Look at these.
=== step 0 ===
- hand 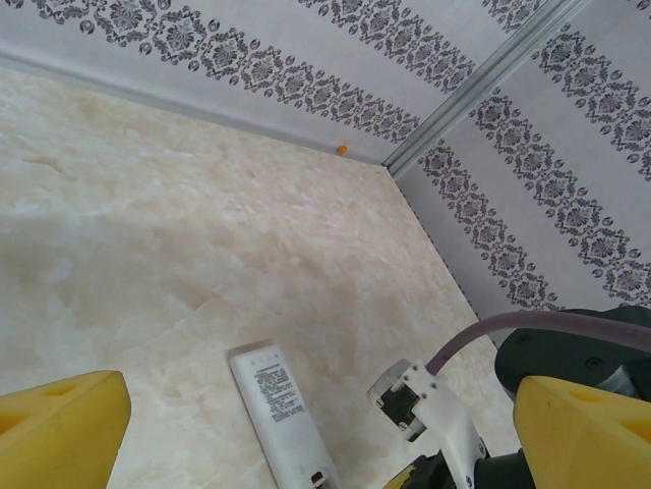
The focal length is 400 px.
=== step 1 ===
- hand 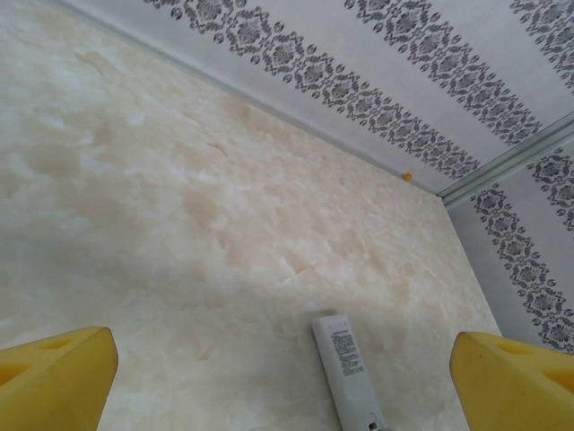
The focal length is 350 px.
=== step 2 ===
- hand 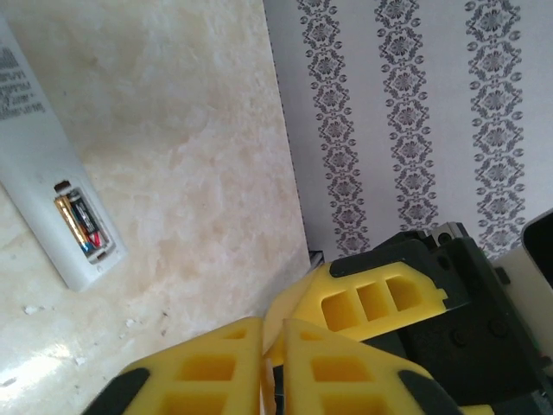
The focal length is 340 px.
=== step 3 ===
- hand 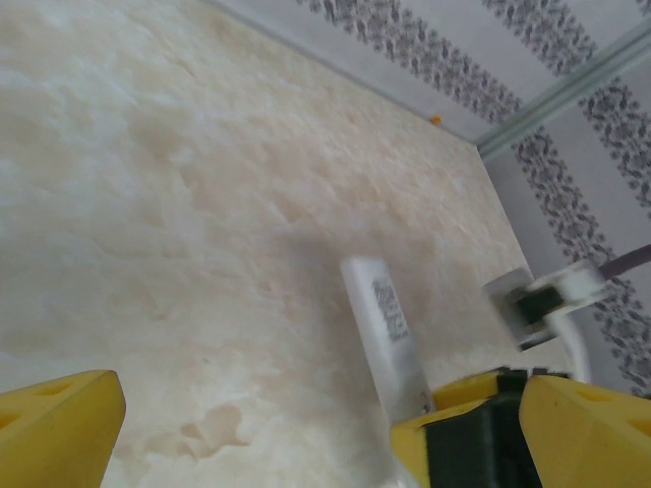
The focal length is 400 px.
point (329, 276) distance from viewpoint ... 362 mm
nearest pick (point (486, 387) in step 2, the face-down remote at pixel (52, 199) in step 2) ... Point (486, 387) in step 2
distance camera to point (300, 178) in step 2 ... 714 mm
